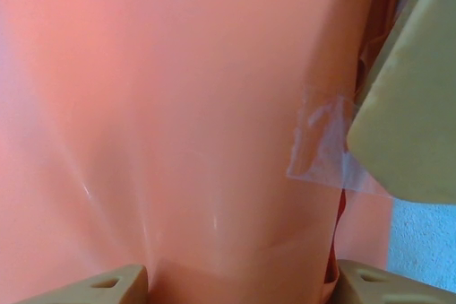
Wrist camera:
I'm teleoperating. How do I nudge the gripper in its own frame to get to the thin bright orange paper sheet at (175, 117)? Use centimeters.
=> I'd say 1.8 centimetres left, 3.6 centimetres up and 2.7 centimetres forward.
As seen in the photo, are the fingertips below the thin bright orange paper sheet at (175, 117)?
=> Yes.
